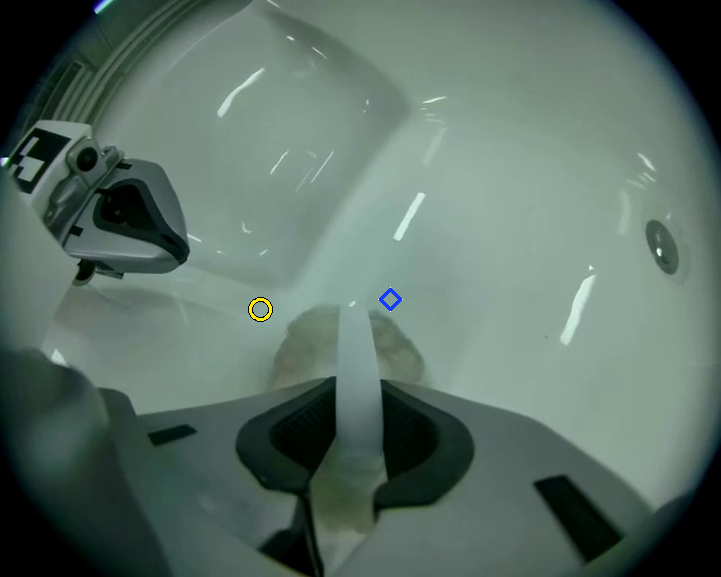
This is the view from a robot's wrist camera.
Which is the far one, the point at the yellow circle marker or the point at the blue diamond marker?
the point at the yellow circle marker
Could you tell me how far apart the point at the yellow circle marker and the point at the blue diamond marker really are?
roughly 8.7 inches
